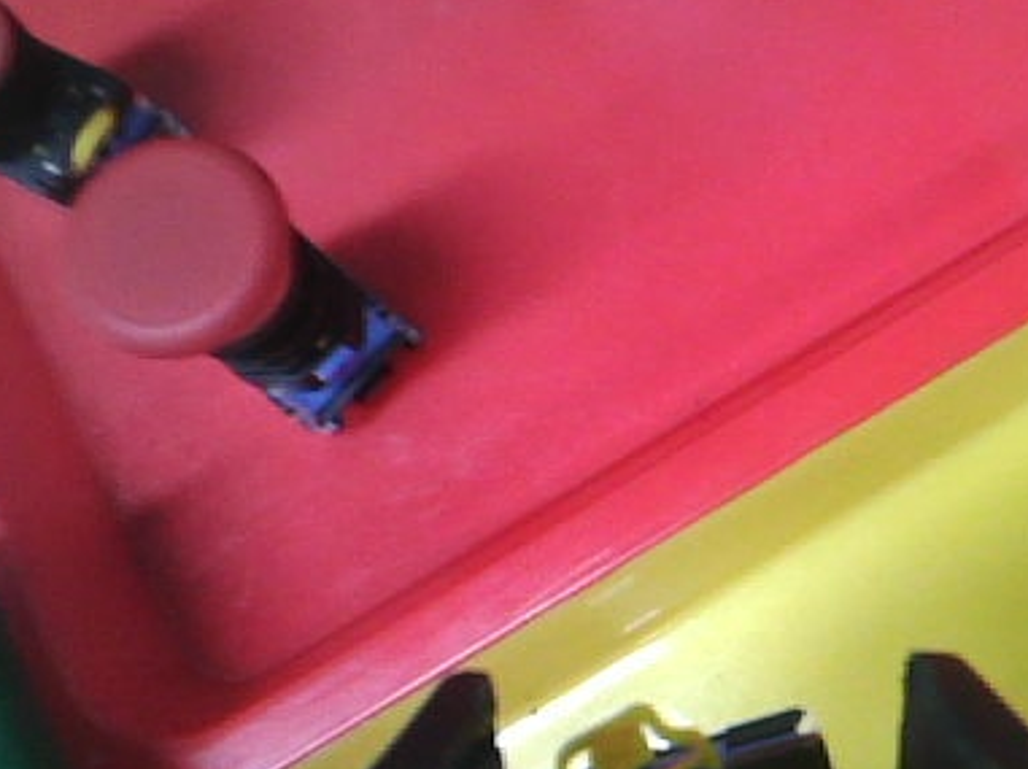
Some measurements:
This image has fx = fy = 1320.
(1) Q: distance between the red tray at (719,106) and the red button at (179,241)?
Solution: about 12.6 cm
(2) Planning a pinch grasp on the red button at (179,241): how wide is it?
Solution: about 3.6 cm
(3) Compare the depth of the red tray and the red button at (179,241). Which is farther?
Solution: the red tray
